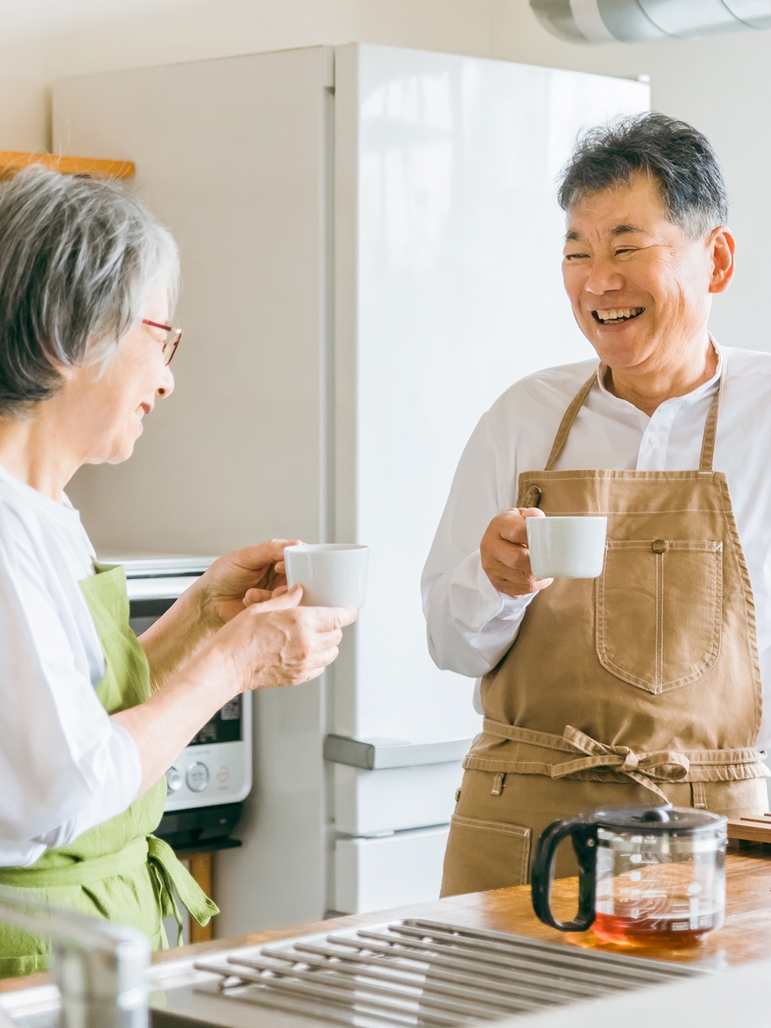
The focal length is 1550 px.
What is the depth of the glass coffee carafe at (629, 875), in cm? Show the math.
Edge pixels: (532, 868), (724, 868)
True span ≈ 15.0 cm
Apparent span = 724 - 532 = 192 px
Distance = focal length · true span / apparent span = 1550 · 15.0 / 192 = 121.1 cm
